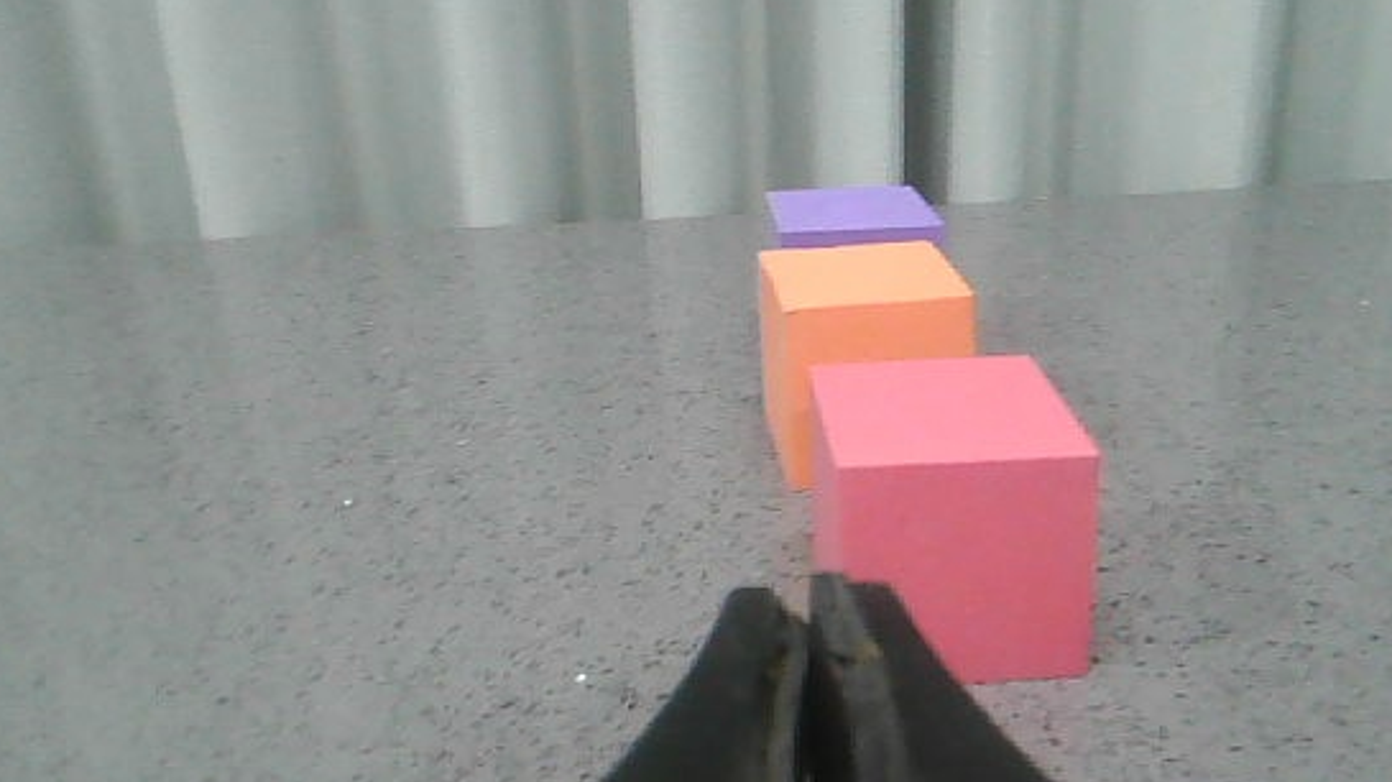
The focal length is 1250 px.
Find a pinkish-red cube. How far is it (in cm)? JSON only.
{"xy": [951, 463], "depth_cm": 27.7}
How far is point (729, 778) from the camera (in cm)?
8.3
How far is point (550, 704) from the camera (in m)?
0.296
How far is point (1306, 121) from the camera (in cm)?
75.6
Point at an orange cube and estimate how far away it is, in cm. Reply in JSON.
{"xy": [856, 300], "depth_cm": 37.6}
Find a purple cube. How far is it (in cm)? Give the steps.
Pixel: (885, 210)
Edges: (773, 218), (939, 214)
Apparent size = sqrt((939 - 773)^2 + (218 - 214)^2) = 166 px
Real size: about 6.2 cm
Depth = focal length * real size / apparent size = 1250 * 6.2 / 166 = 46.7 cm
